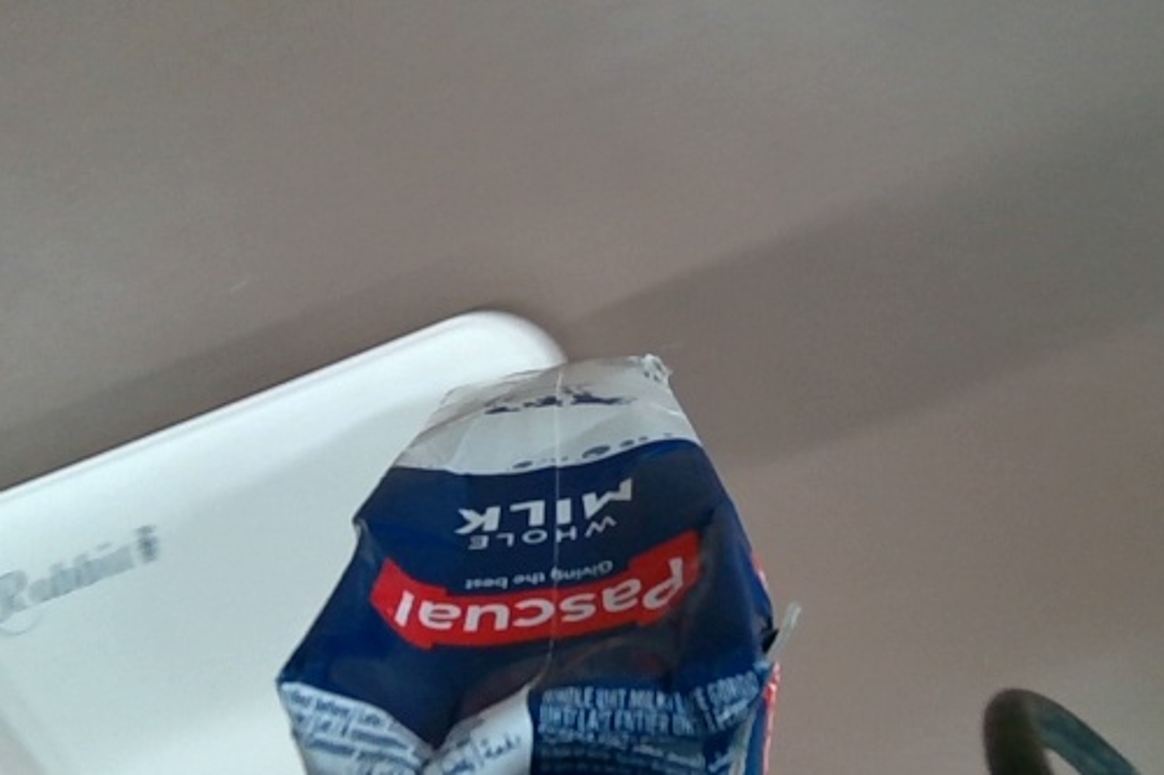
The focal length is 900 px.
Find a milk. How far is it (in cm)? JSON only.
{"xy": [543, 655], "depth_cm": 11.7}
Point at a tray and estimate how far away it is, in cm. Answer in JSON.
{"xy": [117, 629], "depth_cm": 38.7}
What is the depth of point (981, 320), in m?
0.379
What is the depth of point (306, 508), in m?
0.376
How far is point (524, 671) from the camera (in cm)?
11.5
